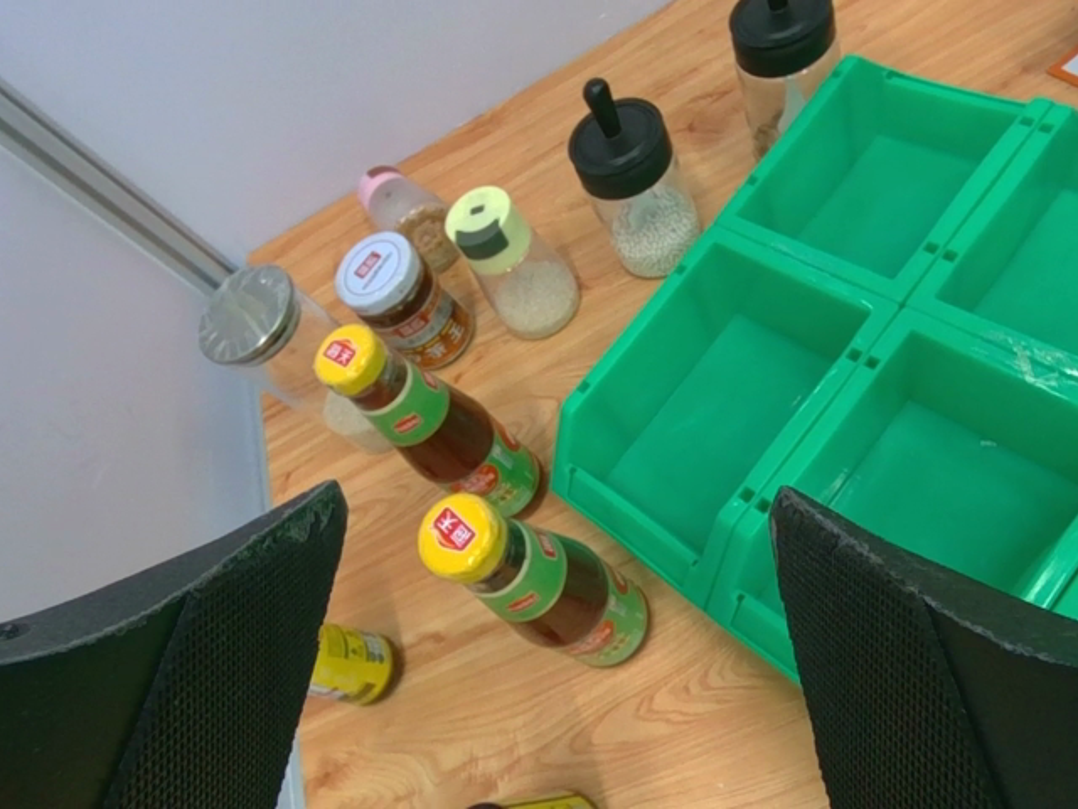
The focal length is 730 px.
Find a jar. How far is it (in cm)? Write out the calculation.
Location: (526, 278)
Edges: (467, 194), (560, 329)
Apparent size = √((560 - 467)² + (329 - 194)²) = 164 px
Real size ≈ 11.5 cm
Depth = focal length · real size / apparent size = 730 · 11.5 / 164 = 51.2 cm
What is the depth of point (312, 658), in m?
0.131
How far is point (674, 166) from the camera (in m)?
0.459
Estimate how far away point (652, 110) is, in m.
0.440
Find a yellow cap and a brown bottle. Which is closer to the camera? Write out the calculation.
Yellow cap: at (462, 530), depth ≈ 26.9 cm
Brown bottle: at (462, 450), depth ≈ 39.6 cm
Compare the depths: 26.9 < 39.6
Closer to the camera: yellow cap
